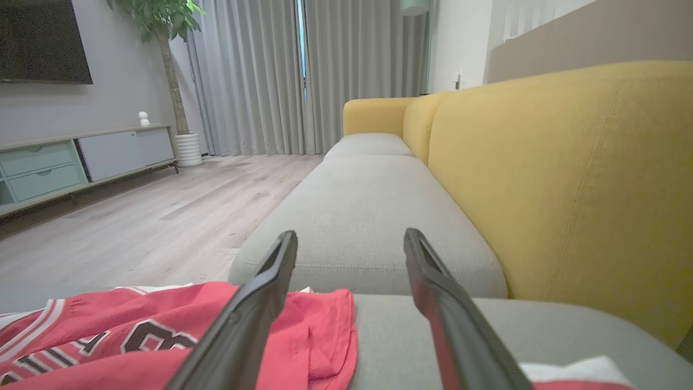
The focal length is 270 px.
quick q: the yellow backrest at (541, 178) farther from cam than the surface at (431, 116)?
Answer:
No.
How far is the yellow backrest at (541, 178) from the surface at (406, 163)? (Unit: inches) Number only.
Answer:
31.1
Say the depth of the surface at (543, 224). (Unit: inches) Number only.
Answer:
17.5
